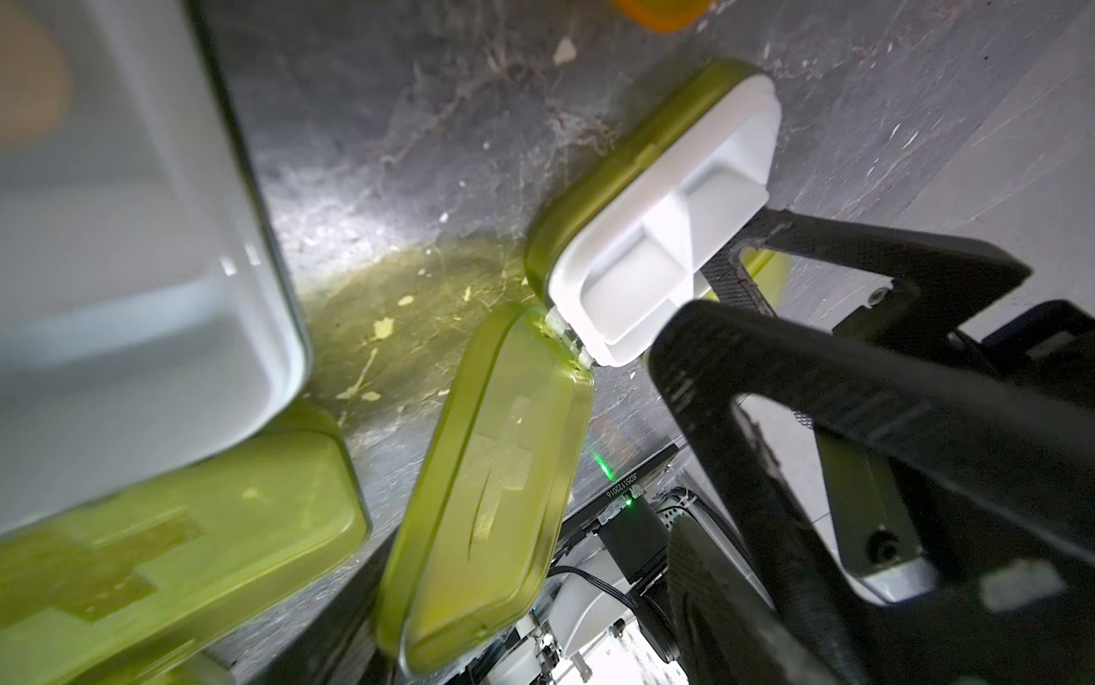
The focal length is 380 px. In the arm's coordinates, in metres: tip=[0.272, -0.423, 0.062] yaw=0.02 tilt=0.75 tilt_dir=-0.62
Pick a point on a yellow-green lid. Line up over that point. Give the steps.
Yellow-green lid: pixel (131, 579)
Going straight down, the gripper lands at: (459, 408)
Offset right in the image ≈ -0.075 m
Offset up in the image ≈ 0.013 m (as if seen from straight overhead; perspective puts the point's pixel below the landing spot)
Image right, in the arm's axes = (cos(yaw), sin(yaw)) = (cos(0.02), sin(0.02)) = (1.000, 0.020)
Image up, in the arm's axes = (-sin(yaw), cos(yaw)) = (-0.020, 1.000)
Move = offset right × image right + offset up × image up = -0.075 × (1.000, 0.020) + 0.013 × (-0.020, 1.000) = (-0.075, 0.011) m
Target = tip + move = (0.272, -0.423) + (-0.075, 0.011) = (0.197, -0.412) m
Distance to move = √((-0.075)² + 0.011²) = 0.076 m
Lined up already (within 0.02 m)? 0.076 ≥ 0.02, so no
